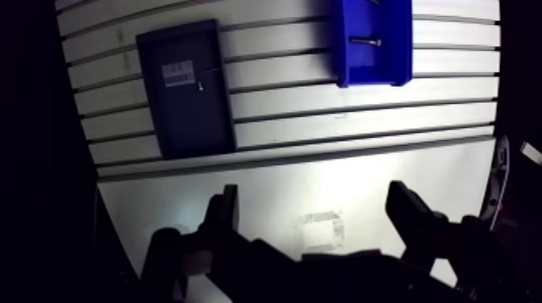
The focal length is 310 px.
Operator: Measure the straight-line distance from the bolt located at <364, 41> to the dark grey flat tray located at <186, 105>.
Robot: About 29.7 cm
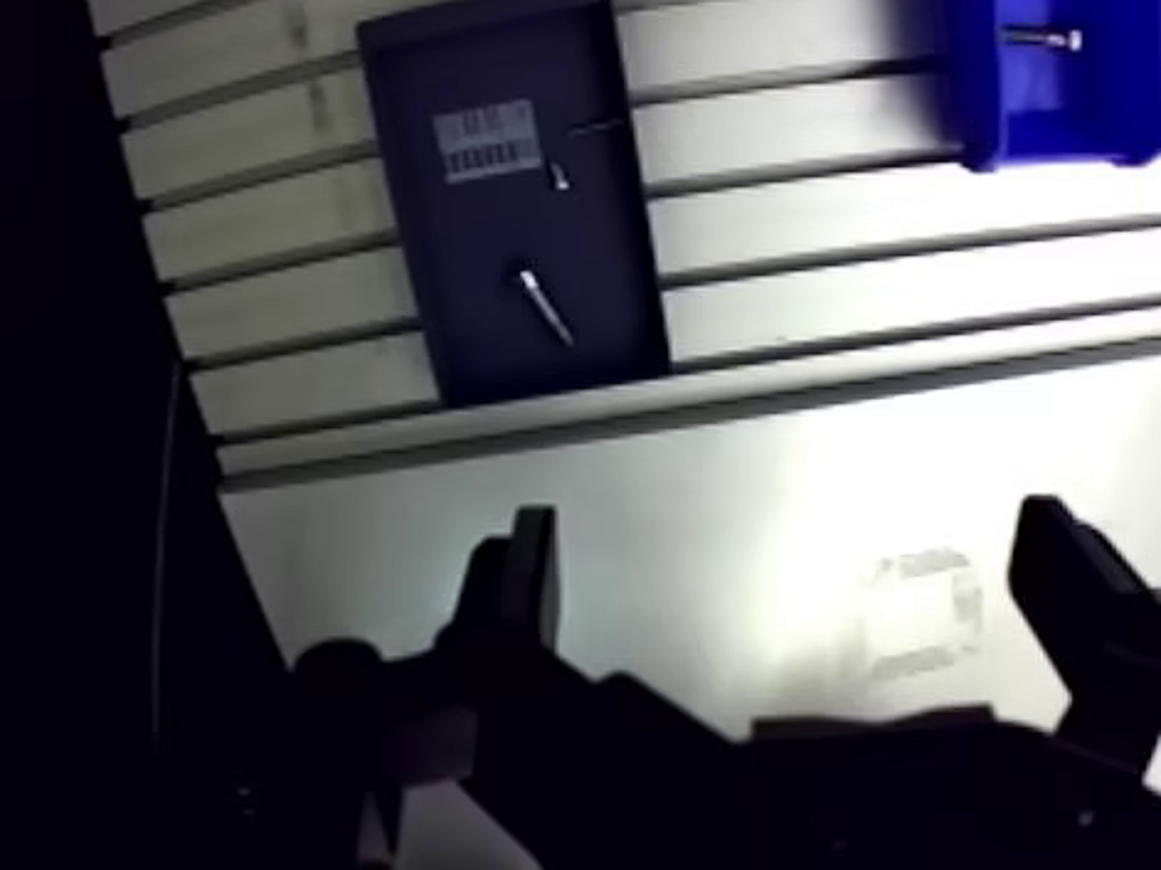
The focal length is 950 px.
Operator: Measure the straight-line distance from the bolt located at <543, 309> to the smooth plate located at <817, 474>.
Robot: About 18.3 cm
